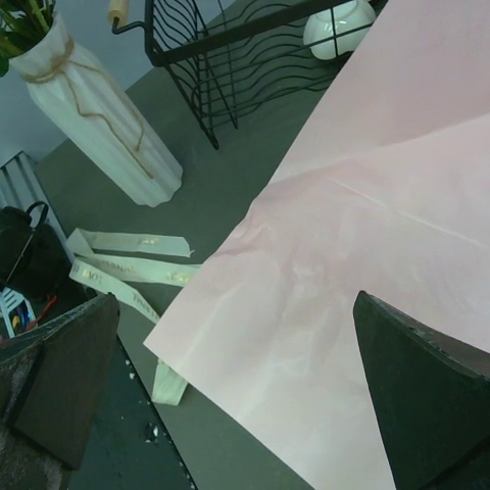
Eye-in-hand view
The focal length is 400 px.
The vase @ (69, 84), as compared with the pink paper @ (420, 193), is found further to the left in the image.
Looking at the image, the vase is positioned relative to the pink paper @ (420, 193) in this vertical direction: up.
